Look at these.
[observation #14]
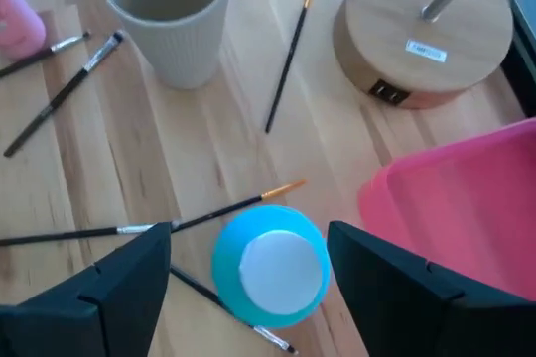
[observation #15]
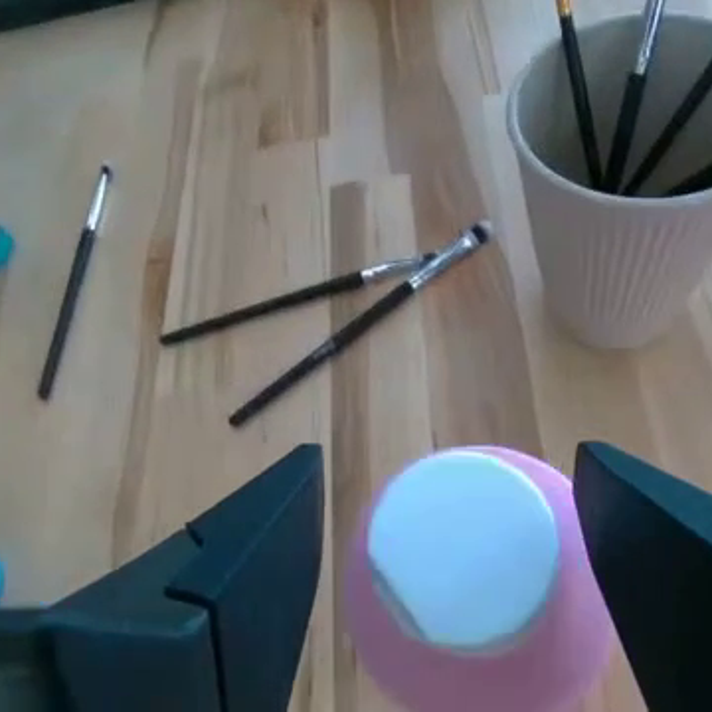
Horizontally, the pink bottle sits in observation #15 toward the right.
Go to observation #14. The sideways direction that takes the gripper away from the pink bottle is right.
